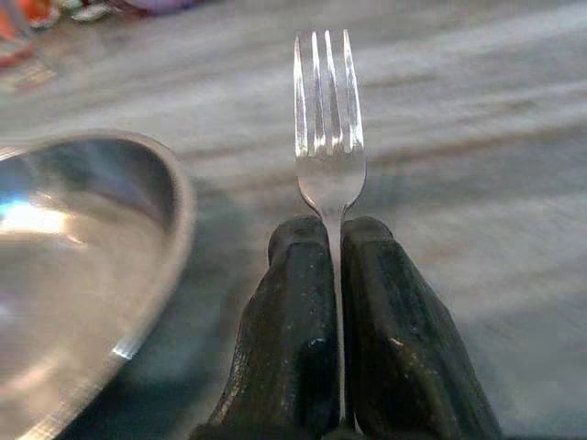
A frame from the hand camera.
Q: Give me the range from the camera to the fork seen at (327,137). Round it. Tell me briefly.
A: About 14 cm from the camera.
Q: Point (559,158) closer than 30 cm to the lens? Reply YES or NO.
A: YES
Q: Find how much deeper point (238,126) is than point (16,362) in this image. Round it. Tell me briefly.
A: Close to 9 cm.
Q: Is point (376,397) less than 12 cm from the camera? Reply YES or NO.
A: YES
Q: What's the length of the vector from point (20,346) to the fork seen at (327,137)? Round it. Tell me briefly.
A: It's about 13 cm.
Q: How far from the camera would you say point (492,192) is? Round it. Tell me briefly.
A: Point (492,192) sits about 14 cm away.
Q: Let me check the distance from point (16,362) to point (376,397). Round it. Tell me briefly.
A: Looks like 12 cm.
